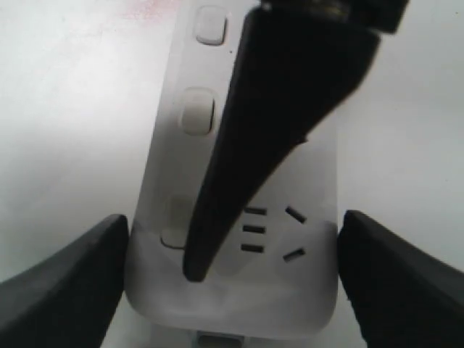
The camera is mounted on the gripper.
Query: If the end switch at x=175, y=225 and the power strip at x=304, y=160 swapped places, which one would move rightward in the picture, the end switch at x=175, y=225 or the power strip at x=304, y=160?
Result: the end switch
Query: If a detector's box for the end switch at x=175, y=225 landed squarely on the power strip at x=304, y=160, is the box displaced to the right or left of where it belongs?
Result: right
